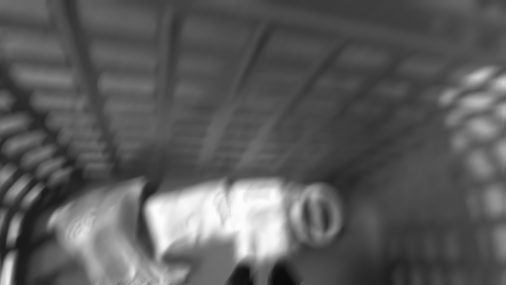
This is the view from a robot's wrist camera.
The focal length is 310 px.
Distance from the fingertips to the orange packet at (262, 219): 19.4 centimeters.
